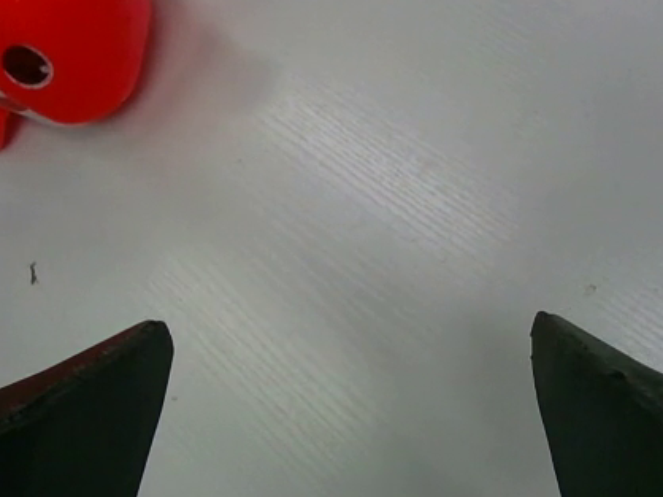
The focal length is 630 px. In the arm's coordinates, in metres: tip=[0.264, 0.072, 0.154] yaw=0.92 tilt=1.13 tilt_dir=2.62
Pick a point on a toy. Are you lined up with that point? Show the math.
Toy: pixel (7, 0)
Going straight down, the gripper lands at: (444, 362)
Gap right in the image ~ -0.168 m
Gap up in the image ~ 0.153 m
Image right, in the arm's axes = (cos(yaw), sin(yaw)) = (cos(0.92), sin(0.92)) = (0.606, 0.796)
Image up, in the arm's axes = (-sin(yaw), cos(yaw)) = (-0.796, 0.606)
Move = gap right * image right + gap up * image up = -0.168 * (0.606, 0.796) + 0.153 * (-0.796, 0.606) = (-0.224, -0.041) m
New position = tip + move = (0.264, 0.072) + (-0.224, -0.041) = (0.040, 0.031) m
Length of the move = sqrt((-0.224)**2 + (-0.041)**2) = 0.228 m
Lined up (within 0.02 m)? 0.228 >= 0.02, so no
